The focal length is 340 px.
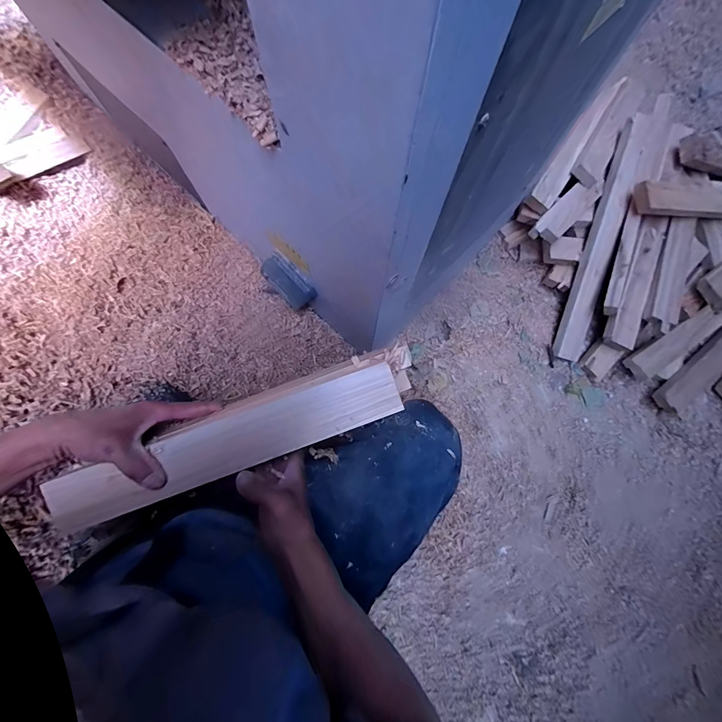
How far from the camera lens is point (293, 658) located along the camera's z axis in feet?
0.937

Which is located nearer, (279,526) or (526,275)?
(279,526)

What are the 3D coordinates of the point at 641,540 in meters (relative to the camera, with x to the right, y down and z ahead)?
(0.629, 0.404, 0.769)

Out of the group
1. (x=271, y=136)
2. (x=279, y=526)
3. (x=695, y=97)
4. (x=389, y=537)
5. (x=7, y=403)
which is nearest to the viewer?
(x=271, y=136)

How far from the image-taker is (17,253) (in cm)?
76.4

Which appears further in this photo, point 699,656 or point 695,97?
point 695,97

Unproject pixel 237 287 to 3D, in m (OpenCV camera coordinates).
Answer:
(-0.288, -0.173, 0.801)

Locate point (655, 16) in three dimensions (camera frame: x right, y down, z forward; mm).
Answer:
(1001, -1170, 1163)

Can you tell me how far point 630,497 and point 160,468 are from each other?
96.6 centimetres

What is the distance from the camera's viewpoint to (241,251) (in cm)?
79.4

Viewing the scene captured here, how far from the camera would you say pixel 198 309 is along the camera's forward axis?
76.9 centimetres

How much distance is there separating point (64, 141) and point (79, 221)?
0.674 feet

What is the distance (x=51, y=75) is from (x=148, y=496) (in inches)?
47.28

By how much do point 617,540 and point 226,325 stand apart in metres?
0.996

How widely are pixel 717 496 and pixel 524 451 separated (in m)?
0.450

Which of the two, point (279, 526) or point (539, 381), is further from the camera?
point (539, 381)

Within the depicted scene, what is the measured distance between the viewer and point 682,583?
0.754 metres

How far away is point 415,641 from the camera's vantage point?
0.711 meters

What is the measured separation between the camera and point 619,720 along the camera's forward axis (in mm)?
682

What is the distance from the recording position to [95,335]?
69.5 cm

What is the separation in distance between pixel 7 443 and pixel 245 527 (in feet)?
0.874

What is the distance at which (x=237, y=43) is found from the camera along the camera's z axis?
0.347 metres

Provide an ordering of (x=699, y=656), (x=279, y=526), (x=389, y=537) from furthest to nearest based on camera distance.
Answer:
(x=699, y=656) → (x=389, y=537) → (x=279, y=526)
